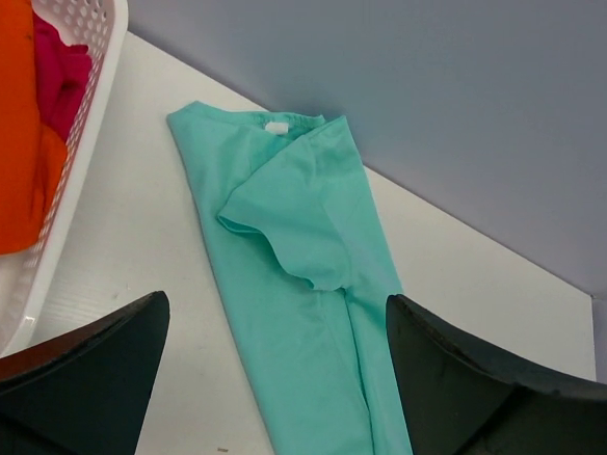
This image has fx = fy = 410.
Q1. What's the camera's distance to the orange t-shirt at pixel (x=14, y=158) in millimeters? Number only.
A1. 269

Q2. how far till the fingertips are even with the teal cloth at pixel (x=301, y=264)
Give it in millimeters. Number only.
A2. 178

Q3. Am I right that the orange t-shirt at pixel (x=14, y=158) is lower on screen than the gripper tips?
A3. no

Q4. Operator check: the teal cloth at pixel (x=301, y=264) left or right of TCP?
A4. right

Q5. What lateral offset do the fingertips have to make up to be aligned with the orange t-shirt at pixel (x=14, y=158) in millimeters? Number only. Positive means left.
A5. 182

